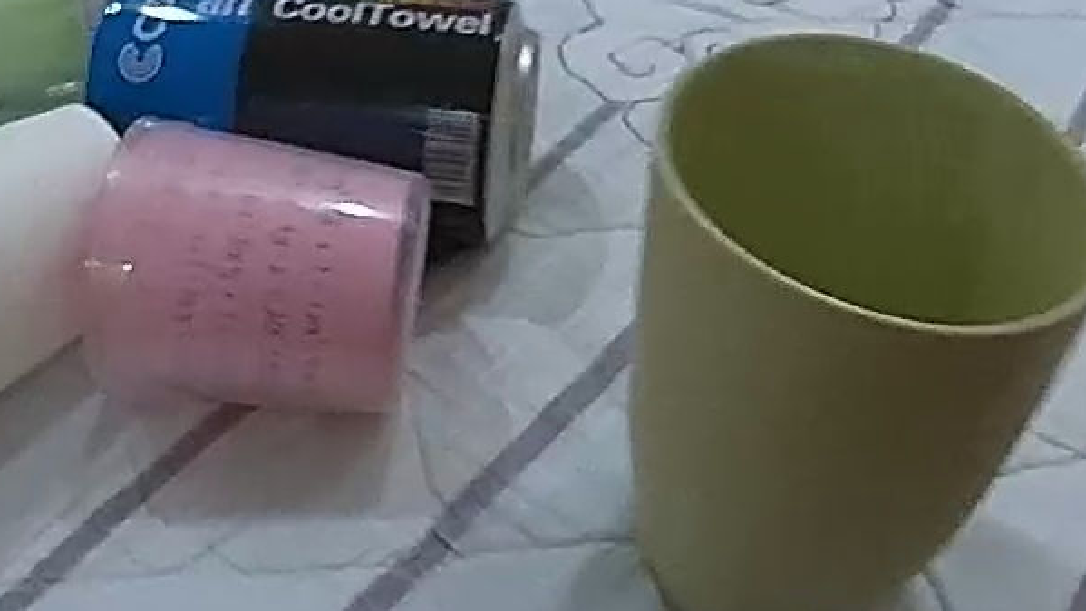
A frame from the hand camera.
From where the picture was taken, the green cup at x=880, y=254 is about 0.199 meters away.
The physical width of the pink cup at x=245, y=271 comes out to 0.069 meters.
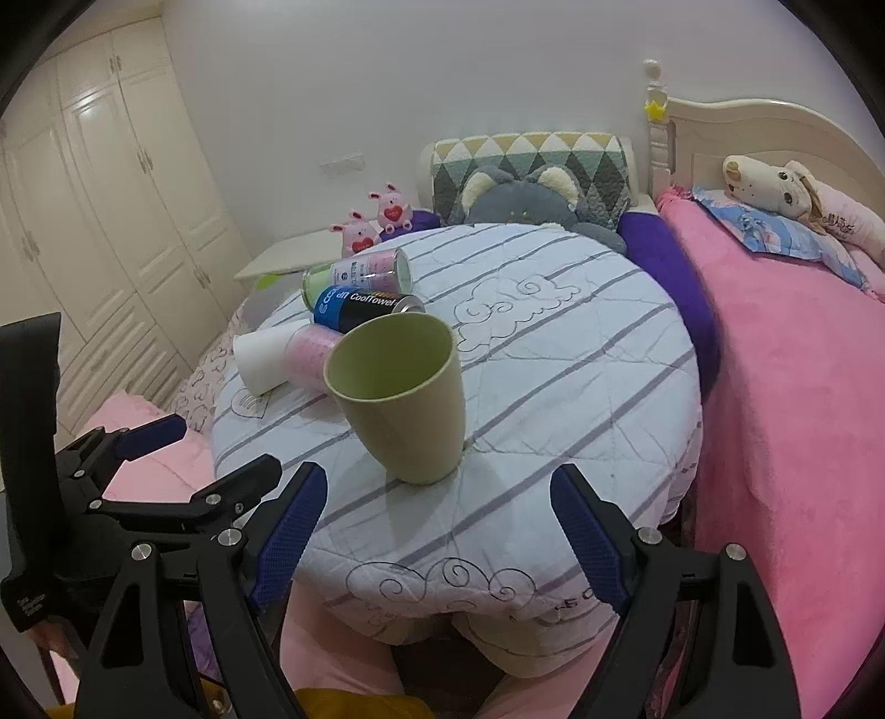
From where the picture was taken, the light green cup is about 0.231 meters away.
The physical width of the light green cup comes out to 0.068 meters.
